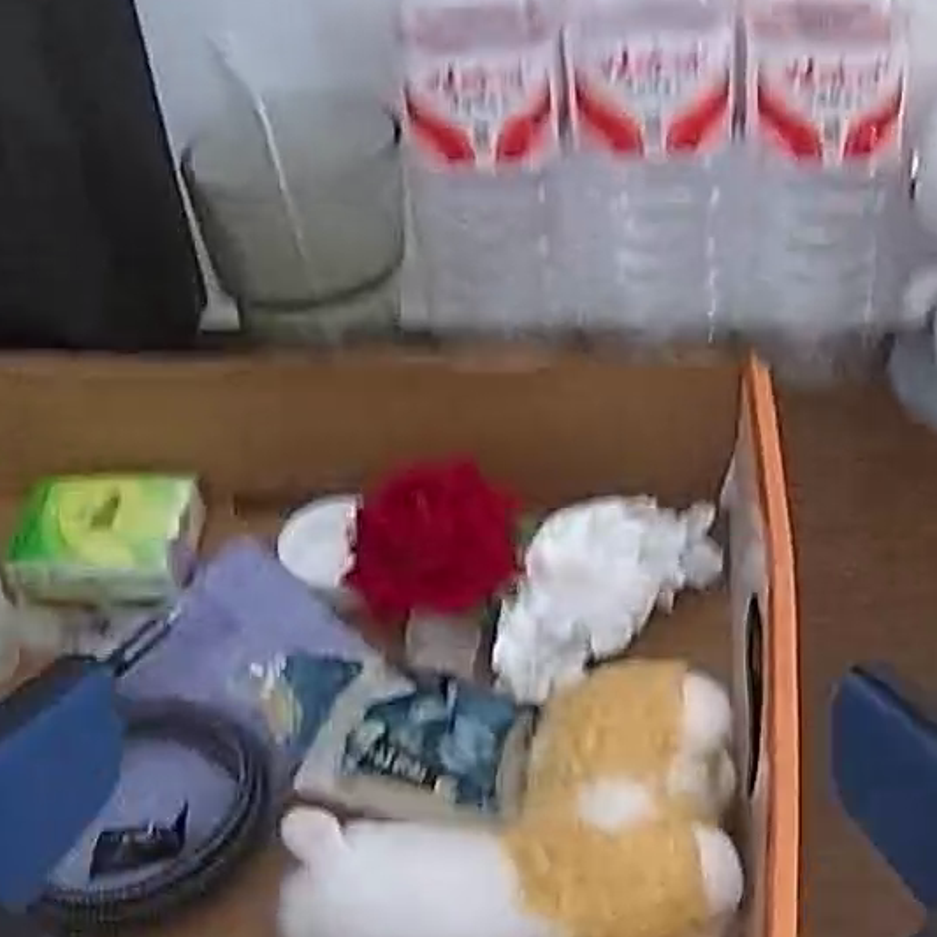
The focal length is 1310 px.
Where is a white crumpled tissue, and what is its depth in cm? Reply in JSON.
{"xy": [602, 563], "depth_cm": 40.6}
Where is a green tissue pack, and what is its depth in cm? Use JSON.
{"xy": [104, 537], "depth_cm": 44.9}
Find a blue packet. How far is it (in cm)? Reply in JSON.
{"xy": [426, 739], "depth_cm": 34.4}
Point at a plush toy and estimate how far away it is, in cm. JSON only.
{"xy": [549, 879], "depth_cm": 29.5}
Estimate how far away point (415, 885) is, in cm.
30.1
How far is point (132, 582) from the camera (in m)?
0.44
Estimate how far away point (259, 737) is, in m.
0.39
